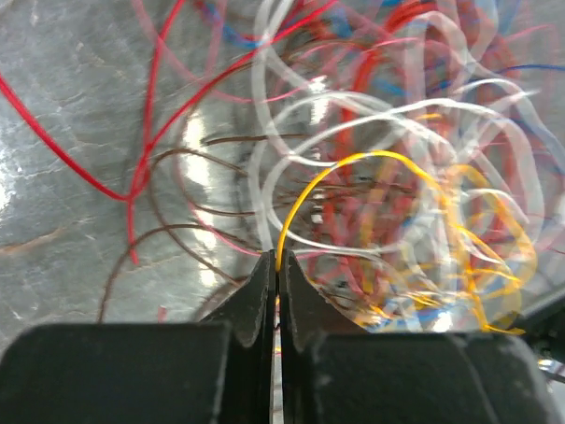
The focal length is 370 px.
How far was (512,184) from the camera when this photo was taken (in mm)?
317

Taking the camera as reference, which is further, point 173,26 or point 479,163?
point 479,163

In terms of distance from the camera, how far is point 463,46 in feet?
0.77

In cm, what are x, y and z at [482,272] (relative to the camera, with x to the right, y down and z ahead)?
(18.6, 5.6, 33.7)

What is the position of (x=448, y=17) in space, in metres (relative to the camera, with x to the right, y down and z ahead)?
(0.101, -0.119, 0.222)

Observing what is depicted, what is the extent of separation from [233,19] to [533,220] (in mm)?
345

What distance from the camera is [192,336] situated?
3.3cm

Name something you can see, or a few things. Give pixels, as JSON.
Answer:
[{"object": "yellow cable", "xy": [352, 159]}]

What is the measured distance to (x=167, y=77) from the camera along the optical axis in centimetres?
15.4

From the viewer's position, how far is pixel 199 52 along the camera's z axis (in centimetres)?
15.7

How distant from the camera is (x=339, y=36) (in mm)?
187

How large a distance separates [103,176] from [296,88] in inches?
3.92

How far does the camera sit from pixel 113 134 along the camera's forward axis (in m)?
0.15

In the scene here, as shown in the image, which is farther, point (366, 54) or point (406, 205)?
point (406, 205)

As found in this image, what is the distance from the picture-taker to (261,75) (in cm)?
17.2

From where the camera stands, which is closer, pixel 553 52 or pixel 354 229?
pixel 354 229

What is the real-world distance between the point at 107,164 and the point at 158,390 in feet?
0.47

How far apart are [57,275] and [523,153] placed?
348mm
